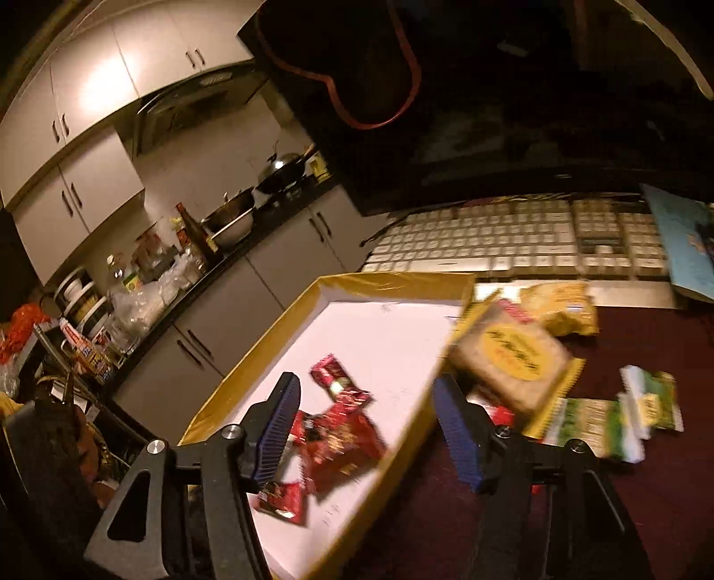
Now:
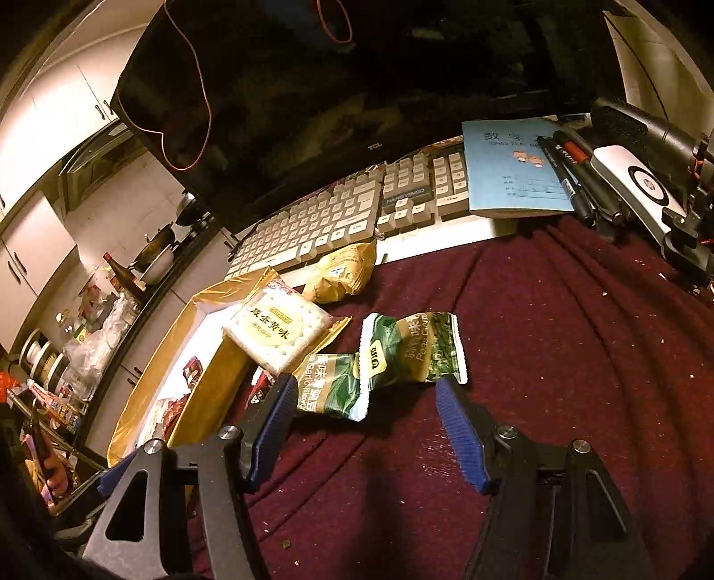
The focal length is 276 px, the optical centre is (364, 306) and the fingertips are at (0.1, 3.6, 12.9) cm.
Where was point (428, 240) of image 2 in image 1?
[628, 295]
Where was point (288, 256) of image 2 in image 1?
[477, 266]
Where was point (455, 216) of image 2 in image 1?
[646, 279]
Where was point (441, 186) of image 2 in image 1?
[636, 245]
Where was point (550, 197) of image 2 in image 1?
out of view
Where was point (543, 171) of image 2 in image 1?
[706, 261]
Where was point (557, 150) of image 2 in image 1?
[710, 242]
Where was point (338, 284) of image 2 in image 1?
[572, 322]
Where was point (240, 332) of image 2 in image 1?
[480, 357]
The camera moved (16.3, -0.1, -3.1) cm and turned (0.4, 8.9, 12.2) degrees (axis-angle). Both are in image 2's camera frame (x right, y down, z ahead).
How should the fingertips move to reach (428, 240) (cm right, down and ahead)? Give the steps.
Match in image 1: (628, 295)
Lens distortion: too large to triangulate
Depth by eye ≈ 24.2 cm
Right of the camera ≈ 5.9 cm
Down from the camera ≈ -6.1 cm
From the fingertips = (right, down, depth) - fingertips = (5.9, -6.1, 24.2) - (0.1, 3.6, 12.9) = (5.8, -9.7, 11.3) cm
If I closed now, would that point be between the fingertips? no
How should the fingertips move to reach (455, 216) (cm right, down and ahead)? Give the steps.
Match in image 1: (646, 279)
Lens distortion: too large to triangulate
Depth by eye ≈ 23.6 cm
Right of the camera ≈ 8.5 cm
Down from the camera ≈ -8.4 cm
From the fingertips = (right, down, depth) - fingertips = (8.5, -8.4, 23.6) - (0.1, 3.6, 12.9) = (8.4, -12.0, 10.7) cm
If I closed now, would that point be between the fingertips? no
